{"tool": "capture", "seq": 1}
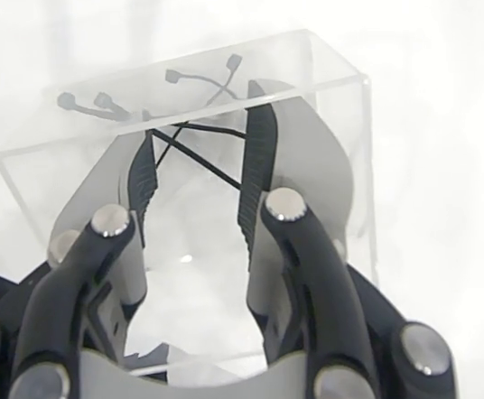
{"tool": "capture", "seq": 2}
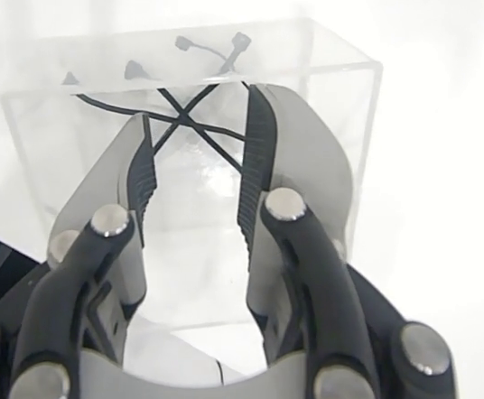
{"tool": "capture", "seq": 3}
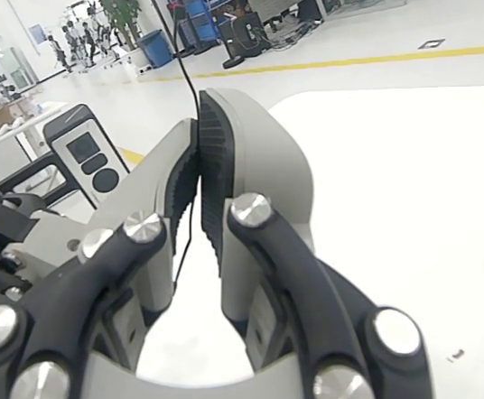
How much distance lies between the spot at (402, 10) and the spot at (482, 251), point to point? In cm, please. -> roughly 343.8 cm
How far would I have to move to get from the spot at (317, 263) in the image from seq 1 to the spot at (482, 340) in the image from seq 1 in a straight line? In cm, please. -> roughly 18.9 cm
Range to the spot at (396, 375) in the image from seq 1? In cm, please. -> roughly 7.5 cm
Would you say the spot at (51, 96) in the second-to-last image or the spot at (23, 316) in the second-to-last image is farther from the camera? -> the spot at (51, 96) in the second-to-last image
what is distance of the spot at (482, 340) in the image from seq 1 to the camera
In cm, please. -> roughly 23.2 cm
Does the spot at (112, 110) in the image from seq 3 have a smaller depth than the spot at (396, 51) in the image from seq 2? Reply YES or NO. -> NO
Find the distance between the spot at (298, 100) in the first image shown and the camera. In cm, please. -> roughly 10.8 cm
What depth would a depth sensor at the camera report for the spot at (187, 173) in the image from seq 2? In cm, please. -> roughly 16.1 cm
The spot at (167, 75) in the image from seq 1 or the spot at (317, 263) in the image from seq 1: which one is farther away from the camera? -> the spot at (167, 75) in the image from seq 1
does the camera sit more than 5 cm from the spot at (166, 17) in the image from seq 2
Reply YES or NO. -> YES
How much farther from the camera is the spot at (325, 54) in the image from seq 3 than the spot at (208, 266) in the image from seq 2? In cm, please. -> 294.5 cm
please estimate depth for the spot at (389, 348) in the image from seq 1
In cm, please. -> roughly 7.7 cm
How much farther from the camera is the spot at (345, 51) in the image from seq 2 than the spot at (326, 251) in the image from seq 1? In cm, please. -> 5.5 cm
